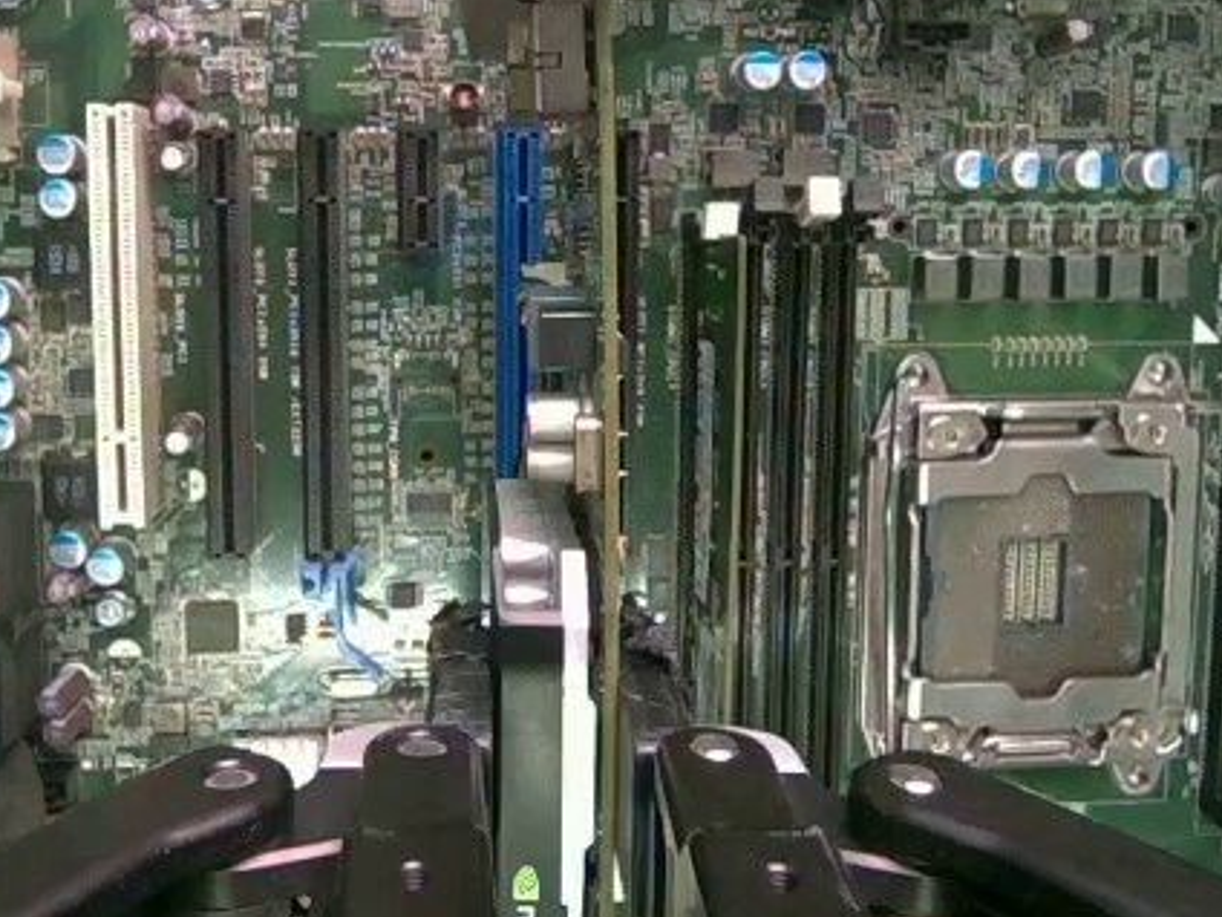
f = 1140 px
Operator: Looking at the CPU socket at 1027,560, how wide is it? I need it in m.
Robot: 0.078m.
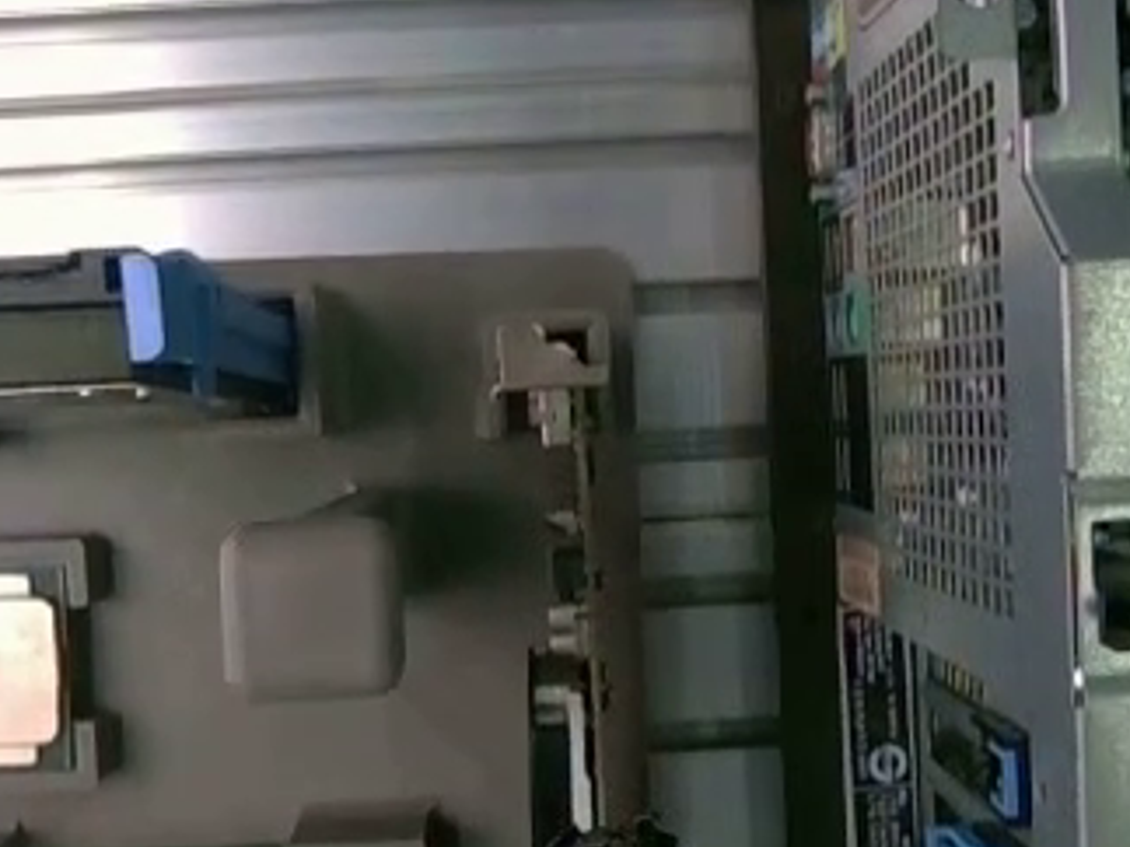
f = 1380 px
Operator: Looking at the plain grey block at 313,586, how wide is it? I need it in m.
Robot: 0.029m.
